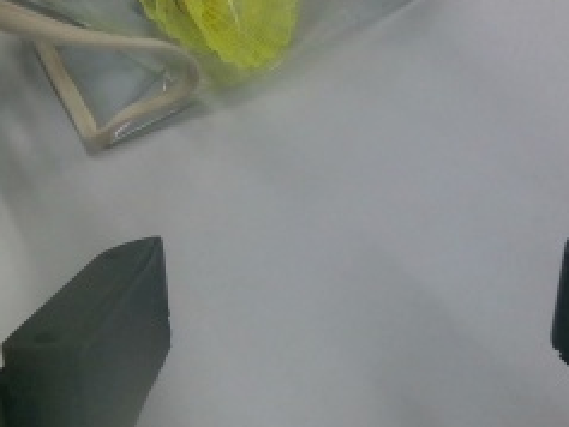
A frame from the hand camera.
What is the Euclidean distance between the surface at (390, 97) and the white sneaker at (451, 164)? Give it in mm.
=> not in this picture
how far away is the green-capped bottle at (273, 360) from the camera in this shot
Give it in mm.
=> not found
Guess how far the bag at (104, 77) is from the lens. Give it in mm.
=> 324 mm
Let me check the distance from the surface at (70, 58) to the surface at (430, 382). Give it in mm.
=> 299 mm
